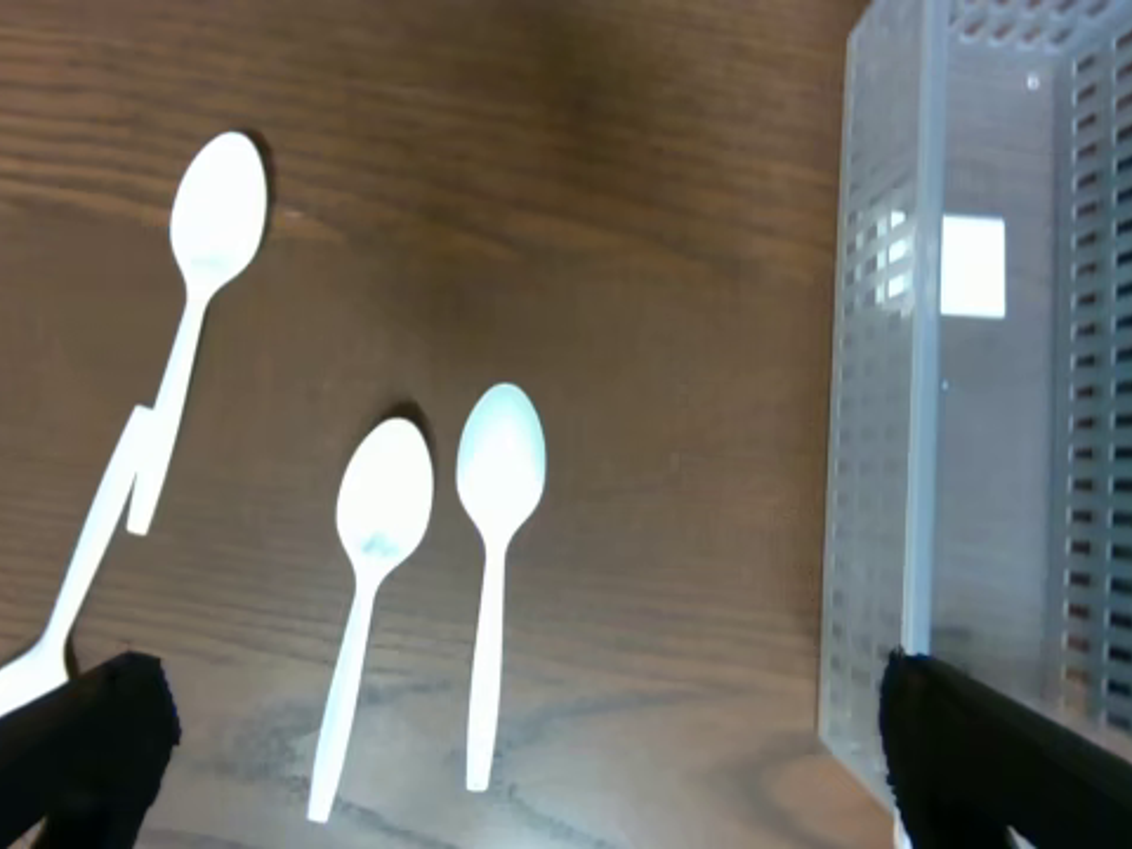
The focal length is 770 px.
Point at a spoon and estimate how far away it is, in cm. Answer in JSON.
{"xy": [220, 203], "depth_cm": 31.7}
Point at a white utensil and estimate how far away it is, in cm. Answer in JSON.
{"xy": [387, 475], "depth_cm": 31.3}
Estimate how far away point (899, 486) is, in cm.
26.7
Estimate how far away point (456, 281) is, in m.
0.331
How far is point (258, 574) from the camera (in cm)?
31.8
